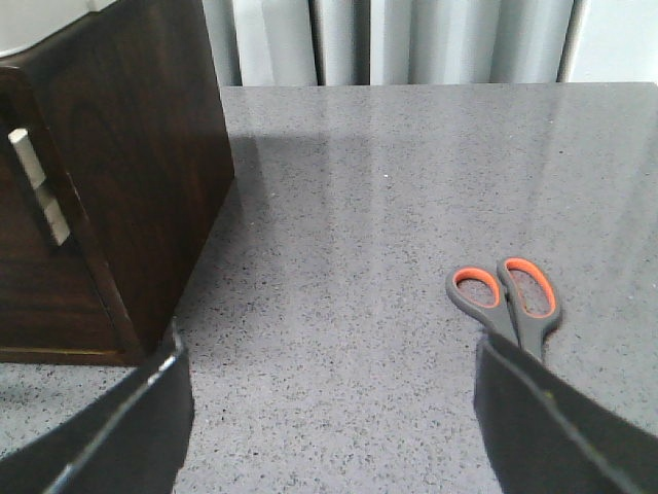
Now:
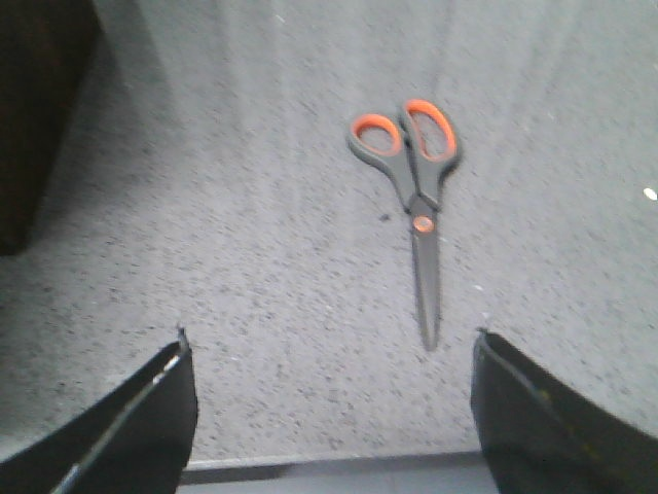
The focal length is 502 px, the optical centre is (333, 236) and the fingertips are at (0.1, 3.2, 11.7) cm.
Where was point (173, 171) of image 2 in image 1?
[286, 303]
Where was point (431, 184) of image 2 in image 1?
[533, 342]
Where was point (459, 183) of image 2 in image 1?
[562, 345]
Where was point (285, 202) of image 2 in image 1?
[387, 343]
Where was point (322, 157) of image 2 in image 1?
[423, 304]
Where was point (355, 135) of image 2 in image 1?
[454, 285]
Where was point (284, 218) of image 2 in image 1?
[385, 359]
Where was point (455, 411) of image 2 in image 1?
out of view
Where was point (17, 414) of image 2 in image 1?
out of view
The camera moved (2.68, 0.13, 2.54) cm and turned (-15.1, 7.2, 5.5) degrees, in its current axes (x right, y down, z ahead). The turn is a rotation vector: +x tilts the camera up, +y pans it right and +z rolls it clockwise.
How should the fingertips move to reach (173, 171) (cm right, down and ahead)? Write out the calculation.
Match in image 1: (286, 303)
Lens distortion: small
With the camera's turn undone = (286, 303) rotated by (15.1, -7.2, -5.5) degrees = (221, 177)
Disparity in x = 221 - 173 = 48 px
Pixels from centre = 221 - 333 = -112 px
Depth = (focal length * move right - pixels from centre * move ahead) / disparity = (502 * 2.68 - (-112) * 2.54) / 48 = (1345.36 - (-284.48)) / 48 = 1629.84 / 48 = 34.0 cm
Right of the camera = (x - centre x) * depth / focal length = (173 - 333) * 34.0 / 502 = -10.8 cm
Down from the camera = (y - centre y) * depth / focal length = (171 - 236) * 34.0 / 502 = -4.4 cm
From the fingertips = (right, down, depth) - fingertips = (-10.8, -4.4, 34.0) - (0.1, 3.2, 11.7) = (-10.9, -7.6, 22.3) cm
If I closed now, would that point be between the fingertips? no
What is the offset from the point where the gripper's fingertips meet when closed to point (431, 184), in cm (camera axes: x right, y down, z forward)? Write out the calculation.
Match in image 1: (533, 342)
Lens distortion: small
With the camera's turn undone = (533, 342) rotated by (15.1, -7.2, -5.5) degrees = (463, 191)
Disparity in x = 463 - 431 = 32 px
Pixels from centre = 463 - 333 = 130 px
Depth = (focal length * move right - pixels from centre * move ahead) / disparity = (502 * 2.68 - 130 * 2.54) / 32 = (1345.36 - 330.2) / 32 = 1015.16 / 32 = 31.7 cm
Right of the camera = (x - centre x) * depth / focal length = (431 - 333) * 31.7 / 502 = 6.2 cm
Down from the camera = (y - centre y) * depth / focal length = (184 - 236) * 31.7 / 502 = -3.3 cm
From the fingertips = (right, down, depth) - fingertips = (6.2, -3.3, 31.7) - (0.1, 3.2, 11.7) = (6.1, -6.5, 20.0) cm
If I closed now, would that point be between the fingertips? no
